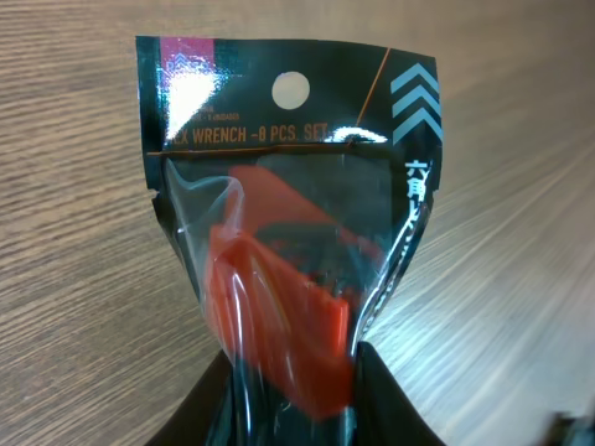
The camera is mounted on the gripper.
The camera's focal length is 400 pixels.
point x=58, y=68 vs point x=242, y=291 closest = point x=242, y=291
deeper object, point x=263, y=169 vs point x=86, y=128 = point x=86, y=128
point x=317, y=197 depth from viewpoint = 4 inches
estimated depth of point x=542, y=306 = 15 inches
